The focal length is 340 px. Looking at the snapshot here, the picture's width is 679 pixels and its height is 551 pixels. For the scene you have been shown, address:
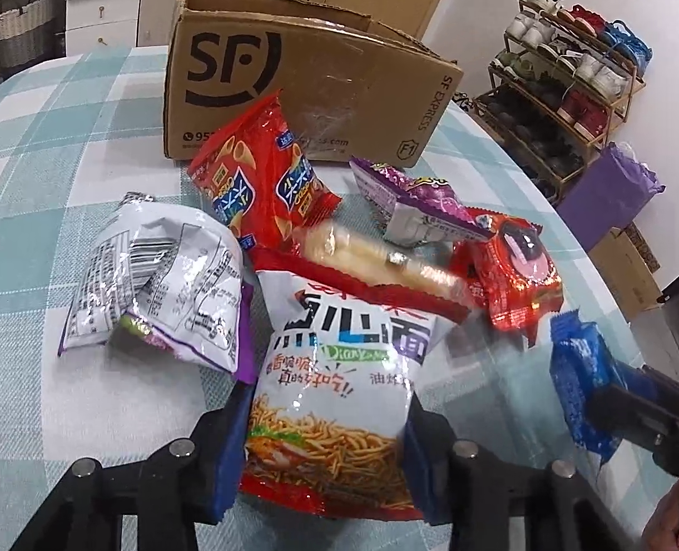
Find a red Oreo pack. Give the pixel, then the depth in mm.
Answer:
(518,273), 200 mm

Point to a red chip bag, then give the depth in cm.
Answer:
(262,184), 17.9 cm

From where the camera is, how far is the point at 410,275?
5.74 inches

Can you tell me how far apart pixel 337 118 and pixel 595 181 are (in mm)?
1602

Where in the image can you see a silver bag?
(162, 284)

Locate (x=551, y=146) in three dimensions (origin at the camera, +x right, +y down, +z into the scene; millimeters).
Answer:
(1165, -722, 1518)

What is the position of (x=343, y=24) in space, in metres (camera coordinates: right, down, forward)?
(0.008, -0.289, 0.316)

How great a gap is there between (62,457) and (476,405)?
21.2cm

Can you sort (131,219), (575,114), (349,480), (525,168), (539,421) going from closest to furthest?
(349,480) → (131,219) → (539,421) → (575,114) → (525,168)

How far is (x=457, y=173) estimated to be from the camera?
0.356m

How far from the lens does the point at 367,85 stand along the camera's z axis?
0.716 ft

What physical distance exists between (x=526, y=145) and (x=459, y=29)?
4.566 feet

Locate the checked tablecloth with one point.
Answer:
(0, 223)

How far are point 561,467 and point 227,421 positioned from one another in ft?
0.292

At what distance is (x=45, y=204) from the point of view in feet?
0.560

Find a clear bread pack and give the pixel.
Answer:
(378, 262)

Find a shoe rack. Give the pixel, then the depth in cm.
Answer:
(568, 73), 120.9 cm

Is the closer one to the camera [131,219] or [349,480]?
[349,480]

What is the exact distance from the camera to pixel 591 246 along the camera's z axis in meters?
1.304

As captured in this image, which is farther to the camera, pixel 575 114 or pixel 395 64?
pixel 575 114

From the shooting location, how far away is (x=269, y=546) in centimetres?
10.4

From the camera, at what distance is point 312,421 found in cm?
9.0

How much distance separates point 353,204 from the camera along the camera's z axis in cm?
26.4
